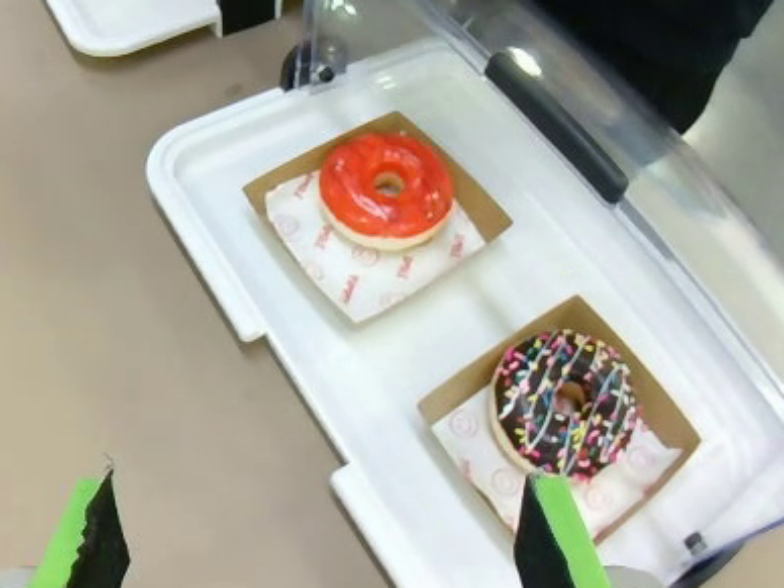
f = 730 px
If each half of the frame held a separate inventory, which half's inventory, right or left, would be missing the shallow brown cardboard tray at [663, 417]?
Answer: left
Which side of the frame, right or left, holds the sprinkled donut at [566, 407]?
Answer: right
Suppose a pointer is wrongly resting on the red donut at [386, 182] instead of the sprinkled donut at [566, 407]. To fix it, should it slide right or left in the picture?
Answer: right
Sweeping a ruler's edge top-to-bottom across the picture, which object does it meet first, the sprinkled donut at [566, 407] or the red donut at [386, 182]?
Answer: the red donut
